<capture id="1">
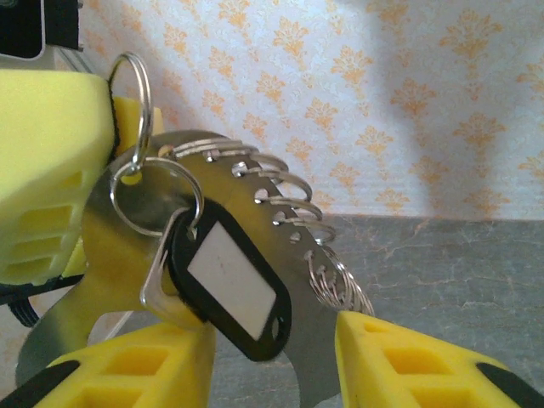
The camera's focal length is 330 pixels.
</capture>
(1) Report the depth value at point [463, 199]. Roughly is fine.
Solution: 516 mm
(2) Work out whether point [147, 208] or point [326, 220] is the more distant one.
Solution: Point [326, 220]
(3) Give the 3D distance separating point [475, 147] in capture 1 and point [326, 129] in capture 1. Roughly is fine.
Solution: 219 mm
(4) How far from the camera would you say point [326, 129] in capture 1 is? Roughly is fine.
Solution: 550 mm
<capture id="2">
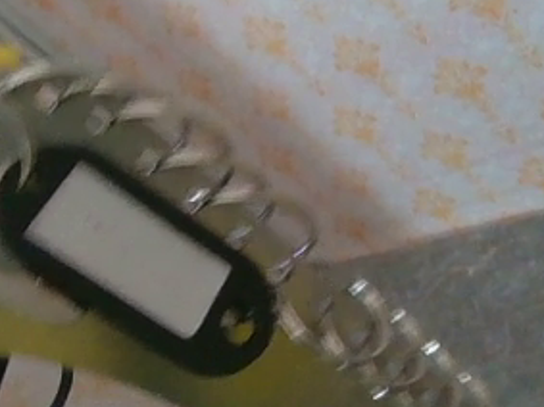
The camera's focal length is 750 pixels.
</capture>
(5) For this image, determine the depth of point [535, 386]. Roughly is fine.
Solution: 558 mm
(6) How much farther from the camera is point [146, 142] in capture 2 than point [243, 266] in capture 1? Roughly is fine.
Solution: 42 mm
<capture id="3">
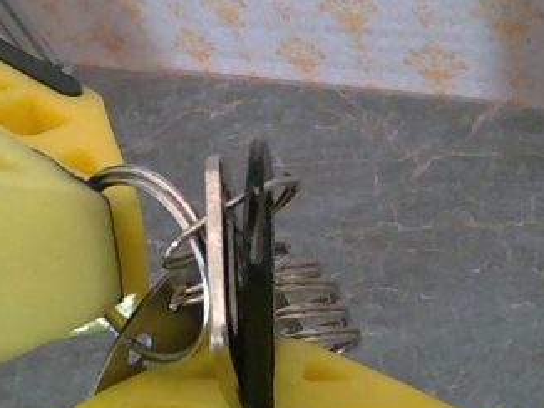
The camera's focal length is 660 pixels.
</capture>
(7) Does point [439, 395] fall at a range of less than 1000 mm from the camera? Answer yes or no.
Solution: Yes
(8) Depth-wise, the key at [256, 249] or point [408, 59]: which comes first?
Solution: The key at [256, 249]
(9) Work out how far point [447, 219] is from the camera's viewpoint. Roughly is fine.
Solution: 533 mm
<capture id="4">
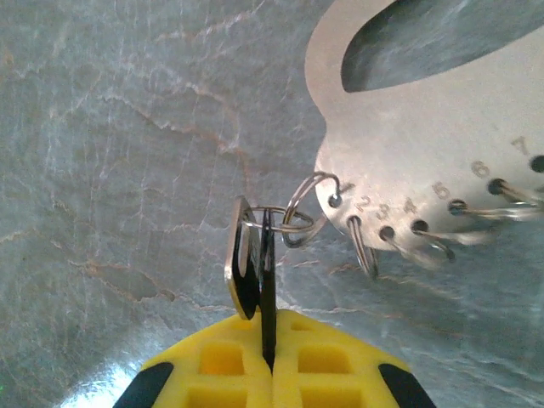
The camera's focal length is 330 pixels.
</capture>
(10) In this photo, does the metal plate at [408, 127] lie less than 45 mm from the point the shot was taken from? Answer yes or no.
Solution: No
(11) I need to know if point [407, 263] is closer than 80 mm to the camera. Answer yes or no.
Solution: No
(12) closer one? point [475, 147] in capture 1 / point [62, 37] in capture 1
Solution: Point [62, 37] in capture 1
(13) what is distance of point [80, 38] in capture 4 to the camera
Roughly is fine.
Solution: 196 mm
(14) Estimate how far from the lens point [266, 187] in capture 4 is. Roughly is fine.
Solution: 132 mm
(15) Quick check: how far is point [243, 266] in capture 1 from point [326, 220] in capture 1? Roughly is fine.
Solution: 606 mm
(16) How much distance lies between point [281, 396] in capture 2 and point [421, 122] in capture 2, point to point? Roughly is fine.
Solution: 583 mm
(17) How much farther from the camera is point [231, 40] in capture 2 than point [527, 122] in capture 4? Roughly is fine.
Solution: 640 mm
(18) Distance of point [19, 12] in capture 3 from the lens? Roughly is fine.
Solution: 844 mm
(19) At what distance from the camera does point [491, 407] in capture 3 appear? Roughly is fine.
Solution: 441 mm
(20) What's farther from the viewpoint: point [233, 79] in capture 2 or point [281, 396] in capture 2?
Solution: Point [233, 79] in capture 2
